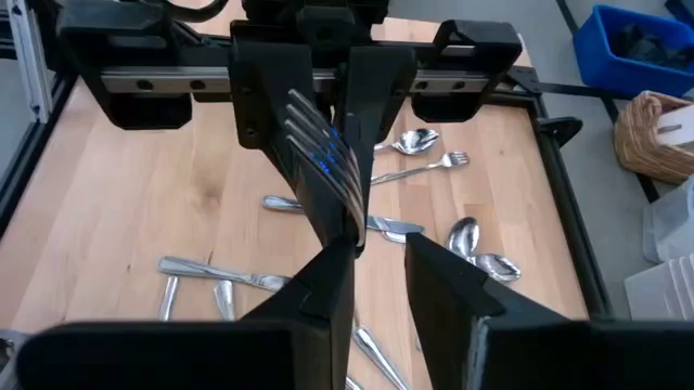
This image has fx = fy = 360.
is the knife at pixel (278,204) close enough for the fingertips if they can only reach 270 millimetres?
no
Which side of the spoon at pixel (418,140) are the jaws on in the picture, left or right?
left
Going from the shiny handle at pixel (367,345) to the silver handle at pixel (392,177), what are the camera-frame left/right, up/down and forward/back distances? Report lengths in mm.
42 millimetres right, 195 millimetres up, 110 millimetres forward
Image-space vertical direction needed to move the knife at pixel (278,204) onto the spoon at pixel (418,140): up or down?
up
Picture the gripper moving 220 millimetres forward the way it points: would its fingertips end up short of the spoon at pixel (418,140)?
yes
